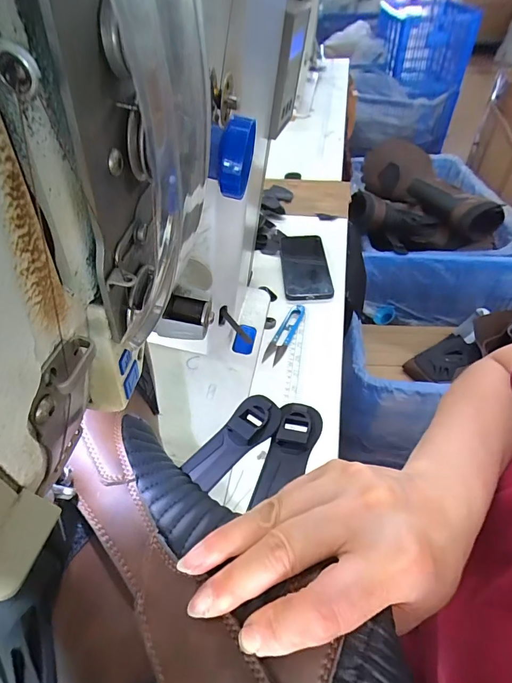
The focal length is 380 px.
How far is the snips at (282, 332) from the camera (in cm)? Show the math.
Edges: (298, 305), (262, 362)
Actual span across the view ≈ 9.9 cm
Span in pixels = sqrt((298 - 262)^2 + (362 - 305)^2) = 67 px
Distance = focal length * actual span / span in pixels = 380 * 9.9 / 67 = 56.1 cm
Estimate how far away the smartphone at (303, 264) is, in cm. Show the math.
Edges: (306, 235), (306, 300)
Actual span across the view ≈ 11.2 cm
Span in pixels = 300 - 235 = 65 px
Distance = focal length * actual span / span in pixels = 380 * 11.2 / 65 = 65.5 cm
